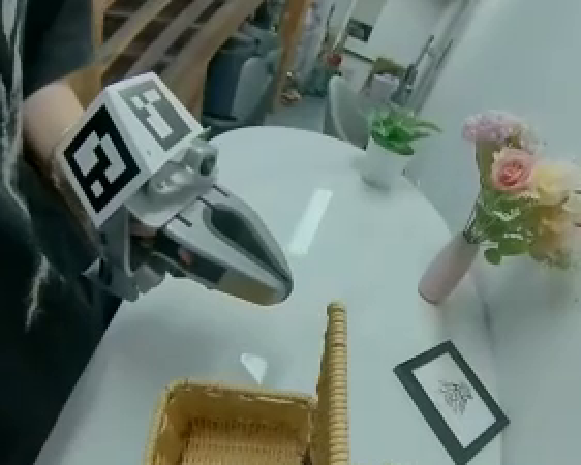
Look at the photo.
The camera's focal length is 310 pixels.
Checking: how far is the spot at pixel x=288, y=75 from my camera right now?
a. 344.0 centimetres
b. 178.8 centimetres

a

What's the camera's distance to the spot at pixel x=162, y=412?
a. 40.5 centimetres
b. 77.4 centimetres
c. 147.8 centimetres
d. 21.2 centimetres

d

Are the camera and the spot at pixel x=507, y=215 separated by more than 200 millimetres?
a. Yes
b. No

a

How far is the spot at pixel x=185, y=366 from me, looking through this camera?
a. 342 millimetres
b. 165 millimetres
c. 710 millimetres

a

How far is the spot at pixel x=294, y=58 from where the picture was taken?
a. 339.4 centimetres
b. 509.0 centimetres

a

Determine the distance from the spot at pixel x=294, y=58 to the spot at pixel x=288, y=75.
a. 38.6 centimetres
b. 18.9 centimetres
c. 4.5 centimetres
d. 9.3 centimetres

b

